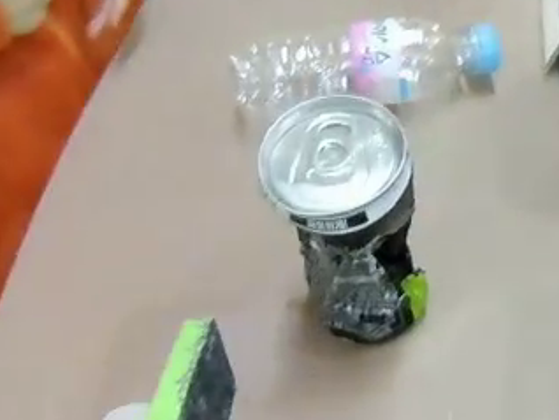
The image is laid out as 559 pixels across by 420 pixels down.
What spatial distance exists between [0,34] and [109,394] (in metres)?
0.24

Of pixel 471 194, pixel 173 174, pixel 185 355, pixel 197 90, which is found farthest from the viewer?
pixel 197 90

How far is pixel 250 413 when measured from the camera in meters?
0.31

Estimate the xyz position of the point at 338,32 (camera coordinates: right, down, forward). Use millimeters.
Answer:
(38, -118, 413)

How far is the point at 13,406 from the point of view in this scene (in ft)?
1.09

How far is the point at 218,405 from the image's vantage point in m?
0.14

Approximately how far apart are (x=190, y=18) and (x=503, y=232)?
30.8 centimetres

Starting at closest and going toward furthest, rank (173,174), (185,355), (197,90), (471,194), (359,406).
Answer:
(185,355) < (359,406) < (471,194) < (173,174) < (197,90)

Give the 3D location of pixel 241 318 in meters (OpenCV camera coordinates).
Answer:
(-0.021, 0.059, 0.341)

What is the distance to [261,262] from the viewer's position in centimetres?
35.8

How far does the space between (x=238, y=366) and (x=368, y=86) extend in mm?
181

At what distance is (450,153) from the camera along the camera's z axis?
1.233ft

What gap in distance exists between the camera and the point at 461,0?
1.505 feet

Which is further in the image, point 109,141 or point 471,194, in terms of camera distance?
point 109,141

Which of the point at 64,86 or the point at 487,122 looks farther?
the point at 64,86

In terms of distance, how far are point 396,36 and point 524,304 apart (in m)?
0.18

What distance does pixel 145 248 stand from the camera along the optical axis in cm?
37.9

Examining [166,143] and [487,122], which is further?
[166,143]

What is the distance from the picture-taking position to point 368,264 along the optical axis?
260 mm

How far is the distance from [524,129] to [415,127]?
7.0cm

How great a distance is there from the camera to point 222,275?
0.36 meters

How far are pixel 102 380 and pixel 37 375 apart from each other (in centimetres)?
4.3

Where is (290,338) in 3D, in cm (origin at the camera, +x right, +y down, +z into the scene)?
(0.5, 6.7, 32.9)
